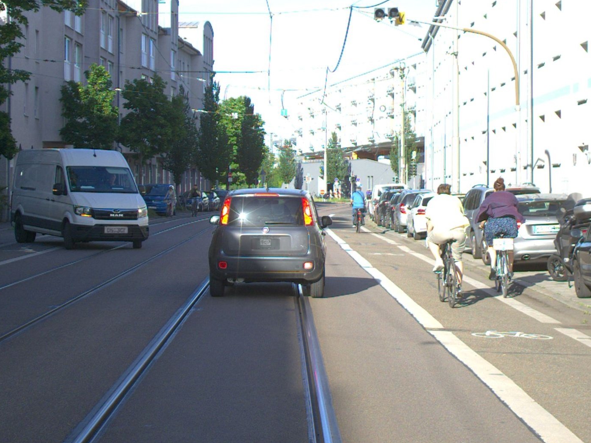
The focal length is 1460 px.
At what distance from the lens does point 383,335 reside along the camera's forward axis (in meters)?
15.5

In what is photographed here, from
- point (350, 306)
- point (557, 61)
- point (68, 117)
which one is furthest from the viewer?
point (68, 117)

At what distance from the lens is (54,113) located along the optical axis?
232 ft

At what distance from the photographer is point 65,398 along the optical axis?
10678 millimetres

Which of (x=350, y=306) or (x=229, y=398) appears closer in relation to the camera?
(x=229, y=398)

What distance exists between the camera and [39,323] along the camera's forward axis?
1642cm

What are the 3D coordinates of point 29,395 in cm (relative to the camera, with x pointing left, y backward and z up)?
(194, -1065, -126)

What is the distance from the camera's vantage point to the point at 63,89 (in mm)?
71045

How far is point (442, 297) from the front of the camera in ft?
70.2

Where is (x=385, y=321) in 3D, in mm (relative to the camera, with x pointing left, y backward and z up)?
(-1054, -17074, -1159)

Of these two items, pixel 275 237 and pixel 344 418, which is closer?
pixel 344 418

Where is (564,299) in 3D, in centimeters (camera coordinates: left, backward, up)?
(-392, -2132, -112)

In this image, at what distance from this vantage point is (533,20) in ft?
156

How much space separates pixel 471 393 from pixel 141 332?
5.01 metres

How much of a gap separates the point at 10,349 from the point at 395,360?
141 inches

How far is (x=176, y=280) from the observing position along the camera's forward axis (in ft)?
77.8

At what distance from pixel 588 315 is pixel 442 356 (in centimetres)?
589

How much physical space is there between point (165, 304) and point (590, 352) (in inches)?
249

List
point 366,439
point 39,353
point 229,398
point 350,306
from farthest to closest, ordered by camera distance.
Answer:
point 350,306 > point 39,353 > point 229,398 > point 366,439

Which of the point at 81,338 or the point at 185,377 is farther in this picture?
the point at 81,338

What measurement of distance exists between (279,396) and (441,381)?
5.43ft

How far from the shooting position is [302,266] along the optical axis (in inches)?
767

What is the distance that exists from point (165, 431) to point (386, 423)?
58.2 inches
